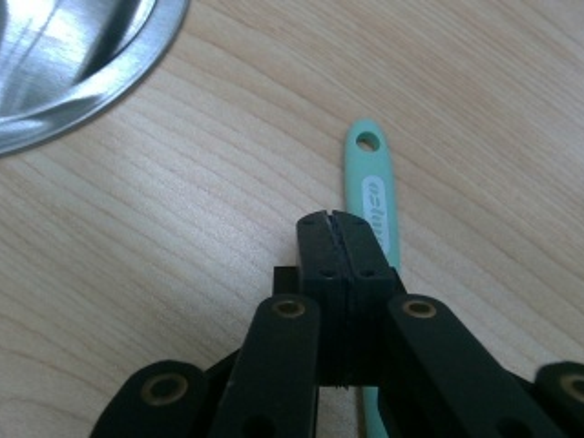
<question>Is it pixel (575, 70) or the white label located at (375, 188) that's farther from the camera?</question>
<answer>Looks like pixel (575, 70).</answer>
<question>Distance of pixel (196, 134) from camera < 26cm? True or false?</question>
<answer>true</answer>
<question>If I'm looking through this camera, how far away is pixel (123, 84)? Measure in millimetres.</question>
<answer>126mm from the camera.</answer>
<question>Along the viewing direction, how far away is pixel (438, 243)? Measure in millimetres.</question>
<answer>Estimated at 125mm.</answer>
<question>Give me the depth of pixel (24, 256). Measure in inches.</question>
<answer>4.3in.</answer>
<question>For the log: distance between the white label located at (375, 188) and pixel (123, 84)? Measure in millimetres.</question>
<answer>approx 86mm</answer>
